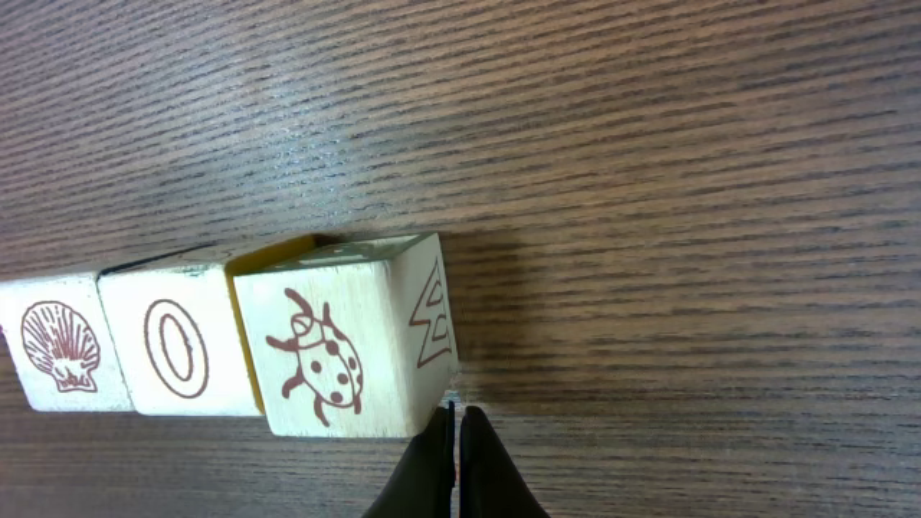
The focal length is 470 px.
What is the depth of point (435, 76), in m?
0.092
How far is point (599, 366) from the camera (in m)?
0.096
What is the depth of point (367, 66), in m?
0.095
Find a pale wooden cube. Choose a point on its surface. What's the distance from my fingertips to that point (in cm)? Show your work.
Where the fingertips would meet: pixel (454, 429), depth ≈ 9.5 cm
Pale wooden cube: pixel (347, 310), depth ≈ 7.3 cm
Ahead = object depth - fingertip depth = 7.3 - 9.5 = -2.2 cm
Right of the fingertips ≈ -1.7 cm
Down from the fingertips ≈ -2.7 cm
Total distance = √(ahead² + right² + down²) = √((-2.2)² + (-1.7)² + (-2.7)²) = 3.9 cm
